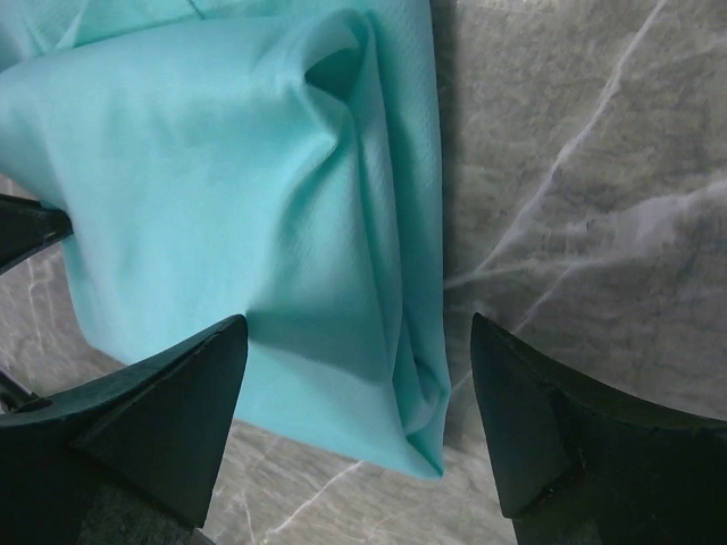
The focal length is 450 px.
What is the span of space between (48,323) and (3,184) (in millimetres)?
140

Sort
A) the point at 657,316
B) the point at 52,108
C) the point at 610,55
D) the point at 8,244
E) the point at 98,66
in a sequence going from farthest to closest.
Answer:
1. the point at 8,244
2. the point at 52,108
3. the point at 98,66
4. the point at 657,316
5. the point at 610,55

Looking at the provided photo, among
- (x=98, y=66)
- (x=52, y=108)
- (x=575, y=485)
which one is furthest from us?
(x=52, y=108)

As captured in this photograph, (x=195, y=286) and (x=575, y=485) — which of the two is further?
(x=195, y=286)

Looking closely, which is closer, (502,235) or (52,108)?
(502,235)

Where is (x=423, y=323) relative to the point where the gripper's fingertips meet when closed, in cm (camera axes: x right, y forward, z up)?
(2.3, 0.5, 0.0)

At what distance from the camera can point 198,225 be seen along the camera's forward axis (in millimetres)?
163

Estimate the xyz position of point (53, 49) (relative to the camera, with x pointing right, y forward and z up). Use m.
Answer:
(-0.128, 0.178, 0.089)

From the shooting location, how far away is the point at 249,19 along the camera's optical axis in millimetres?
118

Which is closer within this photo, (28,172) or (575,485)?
(575,485)

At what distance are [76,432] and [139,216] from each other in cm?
13.1

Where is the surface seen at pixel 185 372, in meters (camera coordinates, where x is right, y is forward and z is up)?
(-0.043, 0.101, -0.023)

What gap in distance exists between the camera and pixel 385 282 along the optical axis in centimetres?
13.5

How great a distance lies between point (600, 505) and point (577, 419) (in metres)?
0.01

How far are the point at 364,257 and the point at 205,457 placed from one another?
6.7cm

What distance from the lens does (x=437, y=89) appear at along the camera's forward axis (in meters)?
0.12

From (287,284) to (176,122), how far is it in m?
0.06

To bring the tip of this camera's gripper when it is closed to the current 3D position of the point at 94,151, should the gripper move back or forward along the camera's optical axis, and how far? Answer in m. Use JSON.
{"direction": "forward", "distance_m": 0.020}

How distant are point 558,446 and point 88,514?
0.255ft

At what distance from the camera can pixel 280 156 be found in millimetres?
125

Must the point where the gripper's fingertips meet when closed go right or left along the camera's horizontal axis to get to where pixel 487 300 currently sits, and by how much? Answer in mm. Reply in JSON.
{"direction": "right", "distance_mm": 43}

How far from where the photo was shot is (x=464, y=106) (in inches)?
4.82

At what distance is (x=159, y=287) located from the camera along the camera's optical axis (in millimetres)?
196

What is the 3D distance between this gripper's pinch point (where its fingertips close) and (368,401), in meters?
0.03

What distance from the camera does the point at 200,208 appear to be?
0.16m

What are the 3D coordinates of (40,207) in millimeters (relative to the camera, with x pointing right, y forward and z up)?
(-189, 252, 36)

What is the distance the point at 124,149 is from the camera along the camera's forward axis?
0.16 meters
